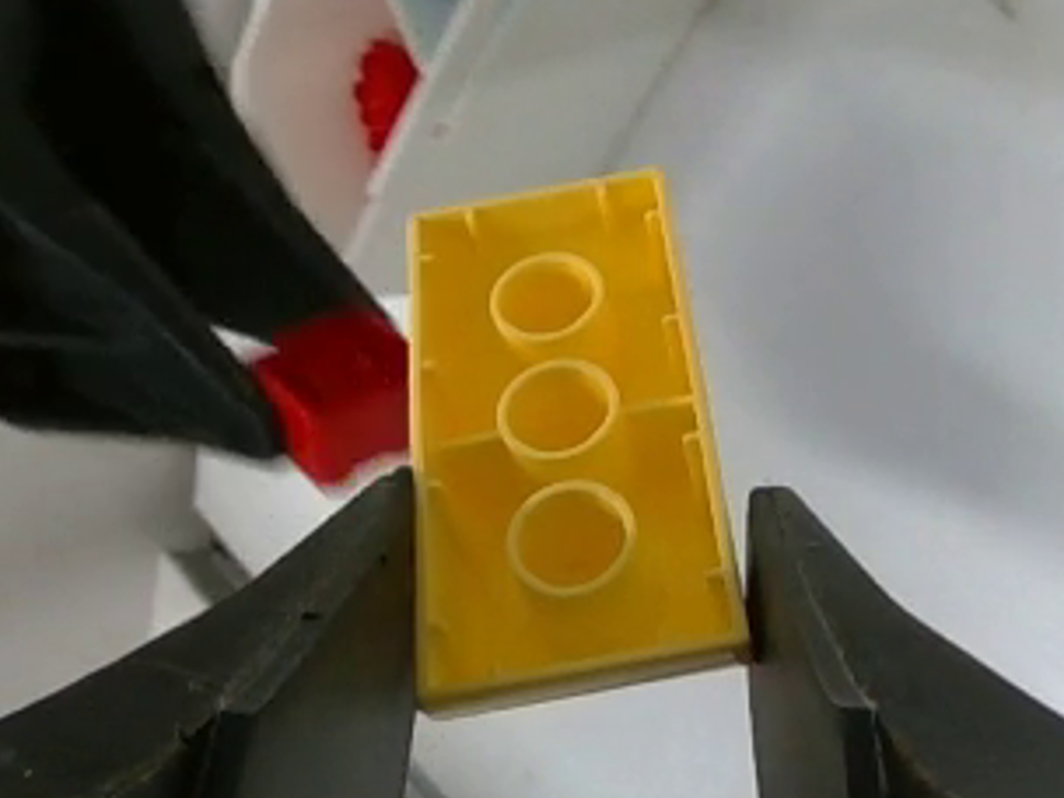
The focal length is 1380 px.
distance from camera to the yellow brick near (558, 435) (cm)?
14.2cm
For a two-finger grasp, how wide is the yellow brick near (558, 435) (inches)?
1.2in
